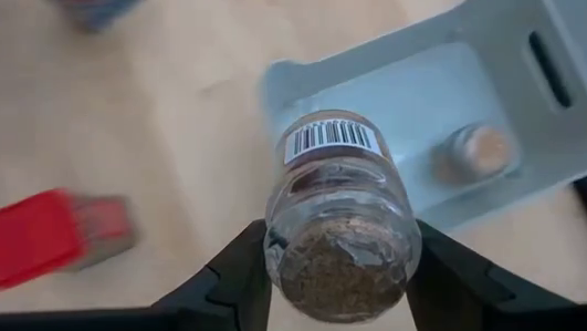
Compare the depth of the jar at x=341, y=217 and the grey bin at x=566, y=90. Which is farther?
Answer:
grey bin
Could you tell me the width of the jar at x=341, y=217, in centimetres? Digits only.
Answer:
3.5
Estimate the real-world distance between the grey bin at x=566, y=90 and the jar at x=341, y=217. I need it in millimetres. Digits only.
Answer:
238
